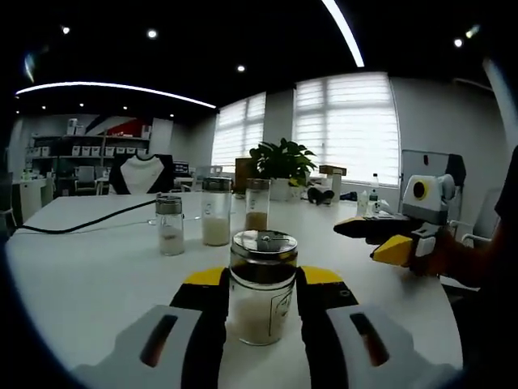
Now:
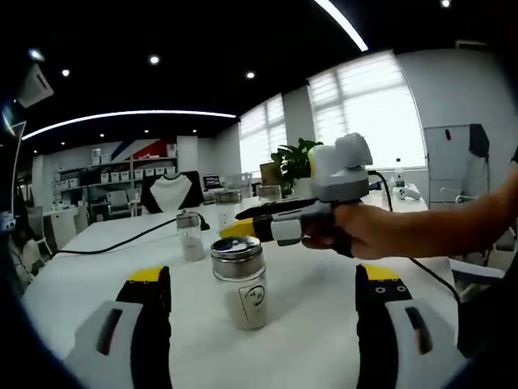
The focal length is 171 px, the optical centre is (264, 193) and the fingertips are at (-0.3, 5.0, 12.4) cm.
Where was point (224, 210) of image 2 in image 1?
[210, 198]
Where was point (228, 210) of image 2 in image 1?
[213, 199]
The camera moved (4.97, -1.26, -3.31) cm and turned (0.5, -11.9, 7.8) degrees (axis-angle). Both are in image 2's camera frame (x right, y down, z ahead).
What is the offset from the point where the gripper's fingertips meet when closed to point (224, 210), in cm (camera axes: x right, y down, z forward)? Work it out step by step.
Same point in image 1: (210, 198)
Lens distortion: small
Without the rotation = (210, 198) rotated by (-0.5, 11.9, -7.8) degrees = (248, 204)
Shift in x = 248 - 224 = 24 px
Pixels from centre = 248 - 264 = -16 px
Depth = (focal length * move right - pixels from centre * move ahead) / shift = (171 * 4.97 - (-16) * (-3.31)) / 24 = (849.87 - 52.96) / 24 = 796.91 / 24 = 33.2 cm
Right of the camera ≈ -7.9 cm
Down from the camera ≈ 3.4 cm
Offset = (right, down, depth) - fingertips = (-7.9, 3.4, 33.2) - (-0.3, 5.0, 12.4) = (-7.6, -1.6, 20.8) cm
Between the fingers? no
